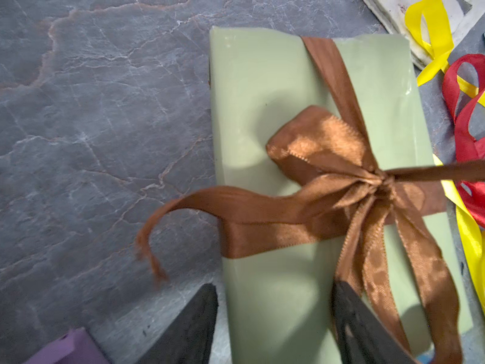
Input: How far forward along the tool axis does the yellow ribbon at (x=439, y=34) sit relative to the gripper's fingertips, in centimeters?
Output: 22.5 cm
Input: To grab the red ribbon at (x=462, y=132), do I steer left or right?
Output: right
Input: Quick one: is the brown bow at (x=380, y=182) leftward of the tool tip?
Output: no
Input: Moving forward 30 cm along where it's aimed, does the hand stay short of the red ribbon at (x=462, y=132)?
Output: no
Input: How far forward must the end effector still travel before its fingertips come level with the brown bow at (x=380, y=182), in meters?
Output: 0.026 m
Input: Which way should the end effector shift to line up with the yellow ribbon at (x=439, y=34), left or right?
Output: right
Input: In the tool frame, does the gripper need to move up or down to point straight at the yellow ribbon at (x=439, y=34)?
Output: up
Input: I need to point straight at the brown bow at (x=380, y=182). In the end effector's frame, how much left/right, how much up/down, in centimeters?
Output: right by 5.4 cm / up by 4.2 cm
